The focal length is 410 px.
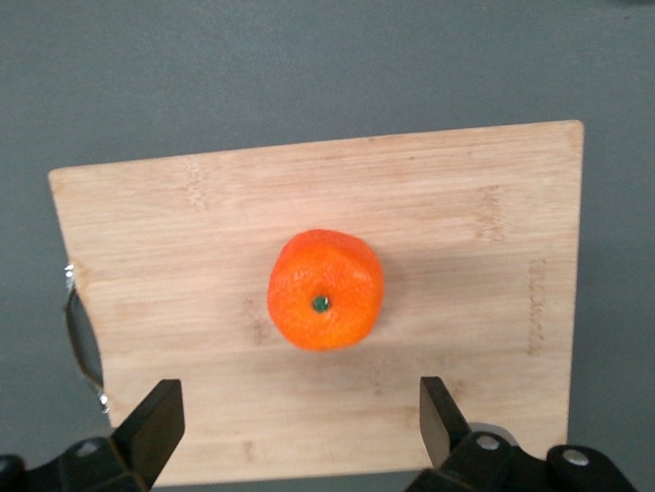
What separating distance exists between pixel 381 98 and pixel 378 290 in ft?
0.396

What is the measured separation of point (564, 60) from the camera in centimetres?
24.8

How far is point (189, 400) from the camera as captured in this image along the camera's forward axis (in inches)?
11.25

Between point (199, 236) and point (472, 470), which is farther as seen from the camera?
point (199, 236)

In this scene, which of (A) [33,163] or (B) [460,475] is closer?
(B) [460,475]

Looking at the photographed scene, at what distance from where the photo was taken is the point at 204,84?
252 millimetres

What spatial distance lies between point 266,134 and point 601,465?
229mm

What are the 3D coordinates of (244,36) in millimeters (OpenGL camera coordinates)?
(-50, 127, -246)

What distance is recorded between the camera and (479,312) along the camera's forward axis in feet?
0.883

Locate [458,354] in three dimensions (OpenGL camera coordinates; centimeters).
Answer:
(8.9, -7.4, -27.6)

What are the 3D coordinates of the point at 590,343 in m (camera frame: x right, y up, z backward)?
(0.188, -0.070, -0.288)

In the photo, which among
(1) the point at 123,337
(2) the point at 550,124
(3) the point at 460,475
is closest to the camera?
(3) the point at 460,475

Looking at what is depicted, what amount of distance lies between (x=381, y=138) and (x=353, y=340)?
0.121 meters

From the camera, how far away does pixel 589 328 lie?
0.285 metres

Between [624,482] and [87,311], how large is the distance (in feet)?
0.956

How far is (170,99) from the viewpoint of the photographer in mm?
254

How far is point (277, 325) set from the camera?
219mm

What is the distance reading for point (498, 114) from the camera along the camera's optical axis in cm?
25.5

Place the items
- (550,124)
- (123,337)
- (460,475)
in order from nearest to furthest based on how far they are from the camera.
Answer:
(460,475), (550,124), (123,337)

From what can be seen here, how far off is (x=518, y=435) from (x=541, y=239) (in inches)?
5.71

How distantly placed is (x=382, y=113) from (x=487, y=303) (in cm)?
14.1

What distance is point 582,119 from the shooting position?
255 mm

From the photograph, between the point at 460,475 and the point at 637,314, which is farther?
the point at 637,314
